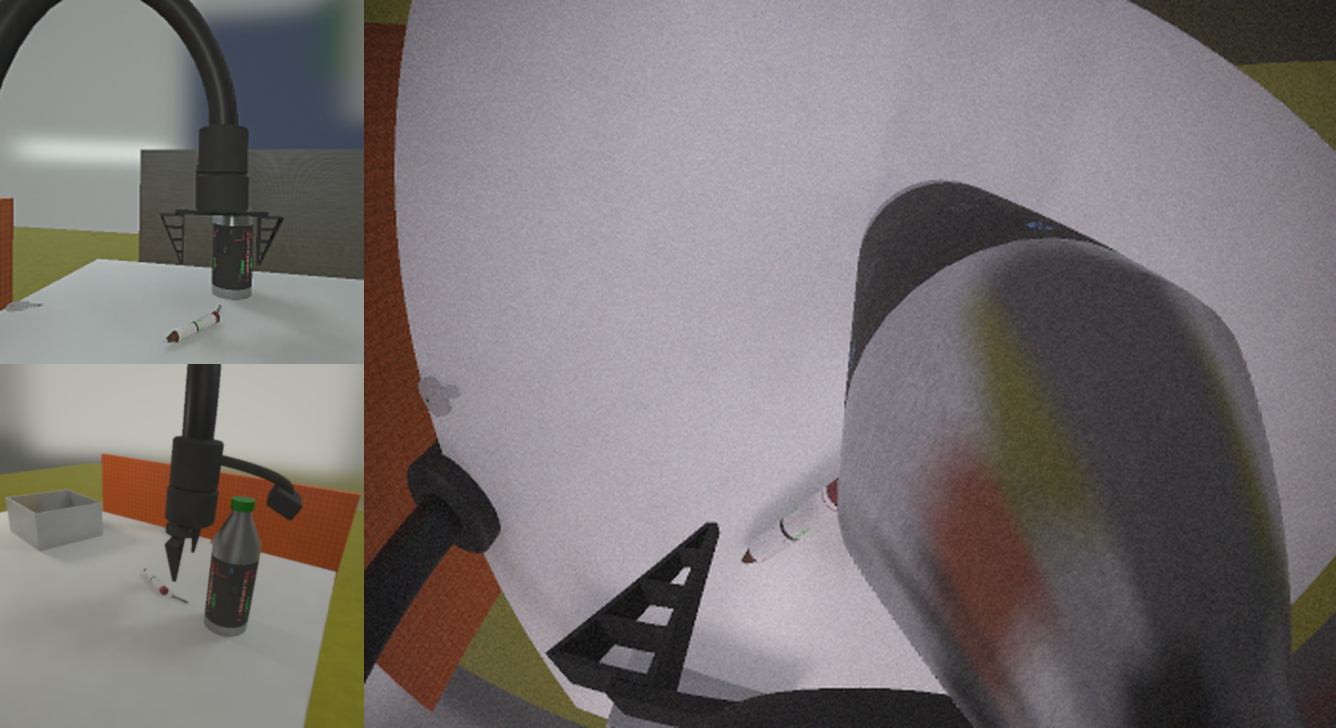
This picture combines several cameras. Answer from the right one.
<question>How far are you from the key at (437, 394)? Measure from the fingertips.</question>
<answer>That's about 27.9 centimeters.</answer>
